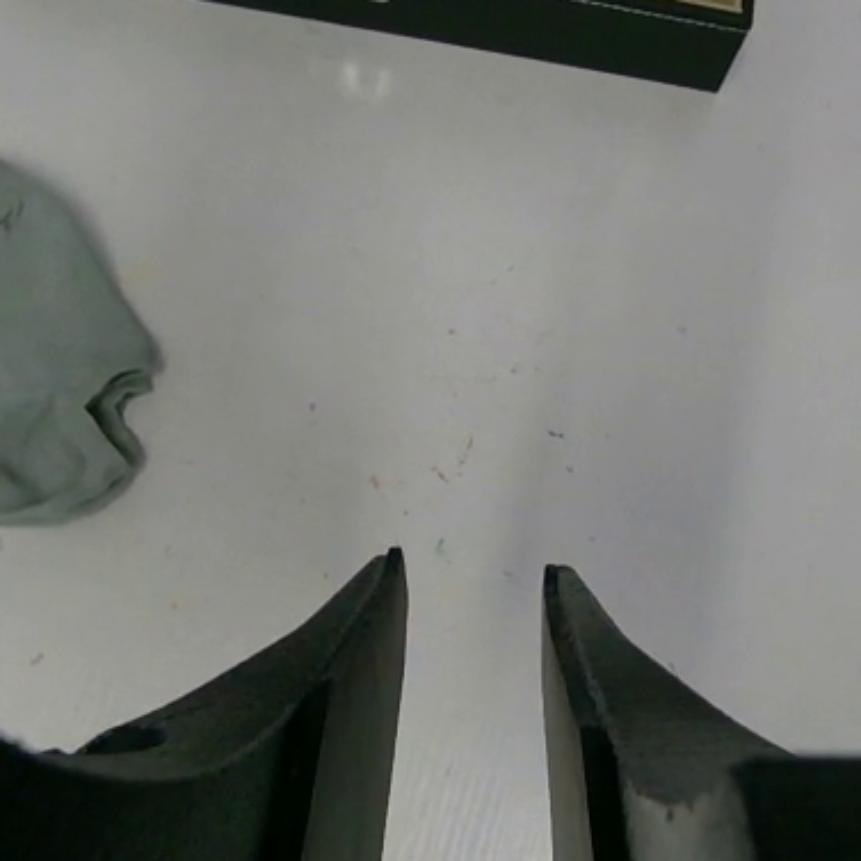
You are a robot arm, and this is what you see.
Prompt: How far across, left or right, is the grey sock from the jaws?
Response: 19.3cm left

Prompt: How much does the wrist need to advance for the fingertips to be even with the grey sock?
Response: about 18.7cm

